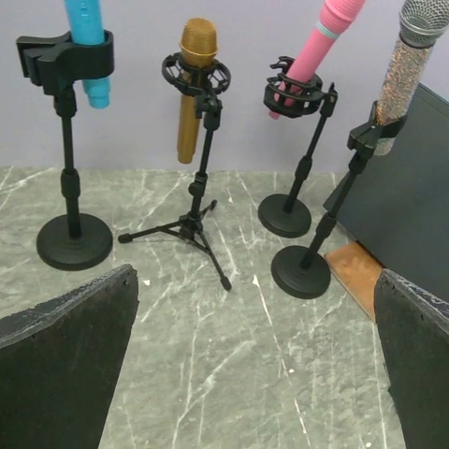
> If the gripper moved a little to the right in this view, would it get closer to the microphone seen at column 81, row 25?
no
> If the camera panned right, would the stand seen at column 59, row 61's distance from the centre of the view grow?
yes
